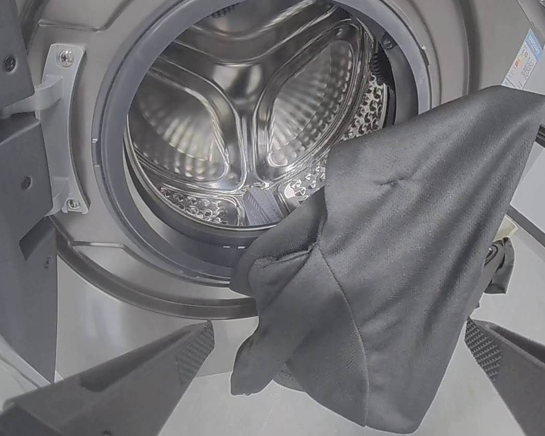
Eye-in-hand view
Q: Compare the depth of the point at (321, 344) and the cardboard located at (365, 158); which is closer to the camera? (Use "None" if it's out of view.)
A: None
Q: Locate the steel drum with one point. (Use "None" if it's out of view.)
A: (252, 113)
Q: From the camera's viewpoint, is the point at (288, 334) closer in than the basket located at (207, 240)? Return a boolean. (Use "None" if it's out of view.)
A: None
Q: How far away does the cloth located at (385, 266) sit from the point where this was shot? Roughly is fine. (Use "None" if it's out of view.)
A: approximately 17 centimetres
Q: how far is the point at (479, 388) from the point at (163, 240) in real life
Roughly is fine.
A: approximately 89 centimetres
